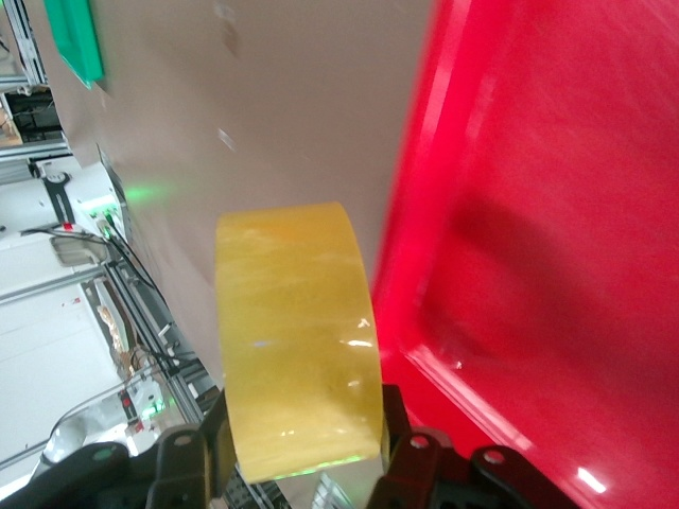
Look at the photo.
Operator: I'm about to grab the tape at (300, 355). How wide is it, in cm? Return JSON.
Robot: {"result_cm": 4.5}
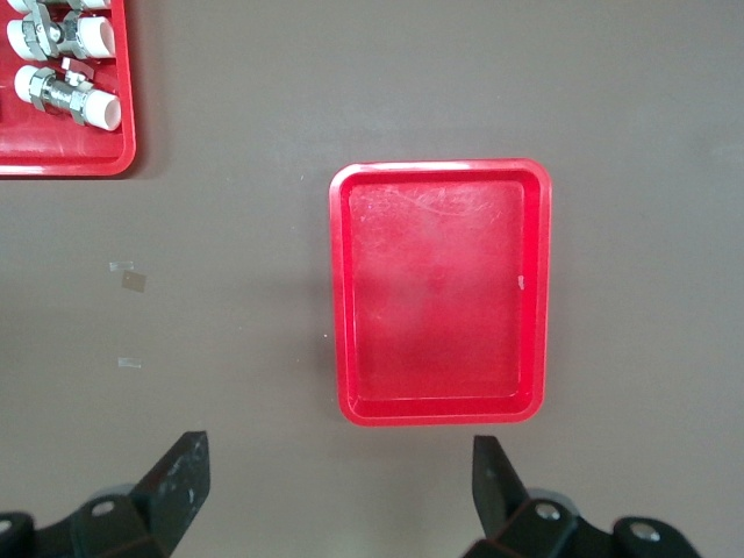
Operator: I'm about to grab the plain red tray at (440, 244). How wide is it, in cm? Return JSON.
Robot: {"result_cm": 25.9}
